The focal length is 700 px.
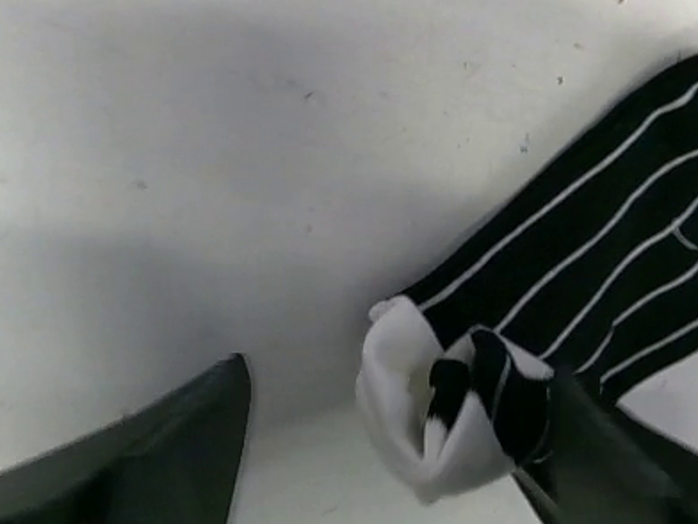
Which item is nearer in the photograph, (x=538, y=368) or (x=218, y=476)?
(x=218, y=476)

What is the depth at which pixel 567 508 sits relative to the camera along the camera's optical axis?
0.119 metres

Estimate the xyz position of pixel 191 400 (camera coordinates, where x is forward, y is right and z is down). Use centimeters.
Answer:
(11.9, -2.6, 2.3)

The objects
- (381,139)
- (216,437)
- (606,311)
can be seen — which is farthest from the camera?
(606,311)

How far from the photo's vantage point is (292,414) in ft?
0.552

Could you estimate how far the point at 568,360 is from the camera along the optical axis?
0.182 meters

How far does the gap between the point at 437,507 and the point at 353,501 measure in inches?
1.12

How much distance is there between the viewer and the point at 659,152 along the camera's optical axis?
17.0 cm

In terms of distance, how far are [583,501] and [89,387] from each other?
0.329ft

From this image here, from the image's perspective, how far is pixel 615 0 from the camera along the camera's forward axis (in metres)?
0.154

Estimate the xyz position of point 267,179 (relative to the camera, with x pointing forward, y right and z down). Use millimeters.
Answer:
(144, -16, -17)

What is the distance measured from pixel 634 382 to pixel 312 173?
121 mm

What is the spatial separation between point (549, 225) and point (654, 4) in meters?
0.057

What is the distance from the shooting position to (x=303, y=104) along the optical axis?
0.461 feet

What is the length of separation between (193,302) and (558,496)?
0.273 feet

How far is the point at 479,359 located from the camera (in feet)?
0.491

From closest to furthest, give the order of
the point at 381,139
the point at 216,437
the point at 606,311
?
the point at 216,437 < the point at 381,139 < the point at 606,311

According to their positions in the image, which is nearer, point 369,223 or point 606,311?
point 369,223

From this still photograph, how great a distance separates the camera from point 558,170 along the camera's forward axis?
0.545 ft

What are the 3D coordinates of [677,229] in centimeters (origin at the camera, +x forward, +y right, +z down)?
(18.0, 8.9, -0.9)

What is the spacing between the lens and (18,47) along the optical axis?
121 mm

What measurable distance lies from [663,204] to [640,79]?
0.033 m

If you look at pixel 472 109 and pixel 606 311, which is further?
pixel 606 311
